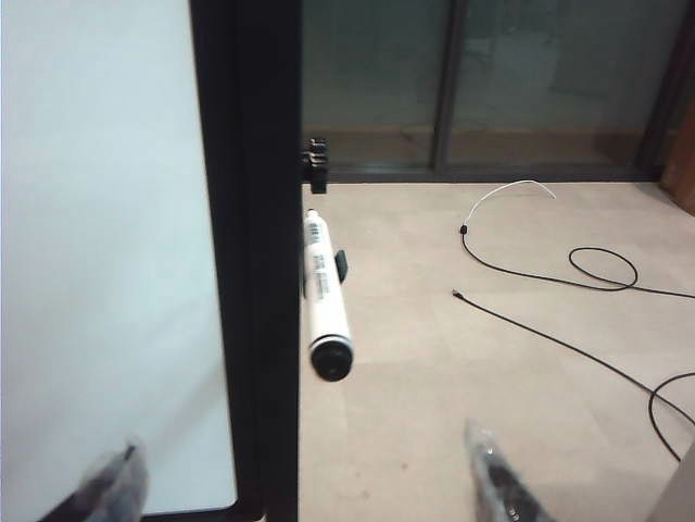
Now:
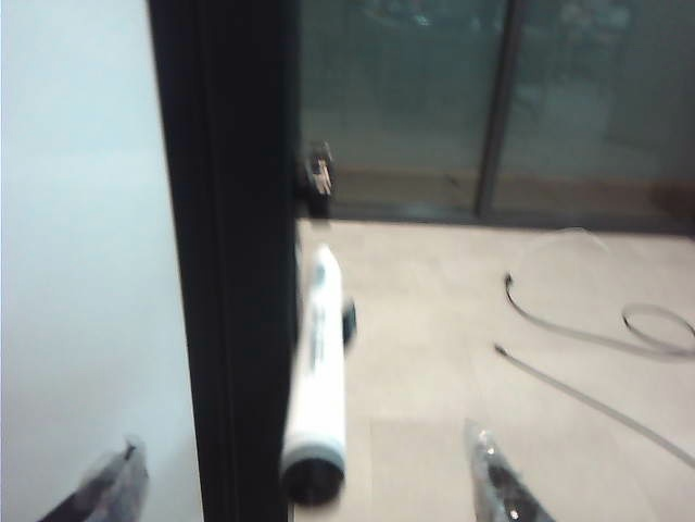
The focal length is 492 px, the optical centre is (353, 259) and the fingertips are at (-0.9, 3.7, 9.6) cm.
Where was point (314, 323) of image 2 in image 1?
[316, 267]
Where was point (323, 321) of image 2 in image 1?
[323, 265]
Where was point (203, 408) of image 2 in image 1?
[231, 338]
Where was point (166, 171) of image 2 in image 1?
[203, 157]
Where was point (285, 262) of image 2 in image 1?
[296, 225]
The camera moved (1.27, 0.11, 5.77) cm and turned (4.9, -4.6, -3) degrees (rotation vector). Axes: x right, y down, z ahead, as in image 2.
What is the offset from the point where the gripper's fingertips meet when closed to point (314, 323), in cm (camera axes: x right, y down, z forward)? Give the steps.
Match in image 1: (316, 267)
Lens distortion: small
With the camera's turn undone = (316, 267) rotated by (-4.9, 4.6, 3) degrees = (354, 308)
Parallax in x = 354 - 314 = 40 px
Pixels from centre = 354 - 353 = 1 px
Depth = (focal length · move right - pixels from centre · move ahead) / parallax = (492 · 1.27 - 1 · 5.77) / 40 = (624.84 - 5.77) / 40 = 619.07 / 40 = 15.5 cm
Right of the camera = (x - centre x) · depth / focal length = (314 - 353) · 15.5 / 492 = -1.2 cm
Down from the camera = (y - centre y) · depth / focal length = (323 - 259) · 15.5 / 492 = 2.0 cm
Offset = (right, down, depth) - fingertips = (-1.2, 2.0, 15.5) - (-0.9, 3.7, 9.6) = (-0.3, -1.7, 5.9) cm
Between the fingers? no
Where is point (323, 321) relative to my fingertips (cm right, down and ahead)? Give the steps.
Match in image 1: (323, 265)
Lens distortion: small
With the camera's turn undone = (323, 265) rotated by (-4.9, 4.6, 3) degrees = (361, 307)
Parallax in x = 361 - 323 = 38 px
Pixels from centre = 361 - 353 = 8 px
Depth = (focal length · move right - pixels from centre · move ahead) / parallax = (492 · 1.27 - 8 · 5.77) / 38 = (624.84 - 46.16) / 38 = 578.68 / 38 = 15.2 cm
Right of the camera = (x - centre x) · depth / focal length = (323 - 353) · 15.2 / 492 = -0.9 cm
Down from the camera = (y - centre y) · depth / focal length = (321 - 259) · 15.2 / 492 = 1.9 cm
Offset = (right, down, depth) - fingertips = (-0.9, 1.9, 15.2) - (-0.9, 3.7, 9.6) = (0.0, -1.8, 5.6) cm
Between the fingers? no
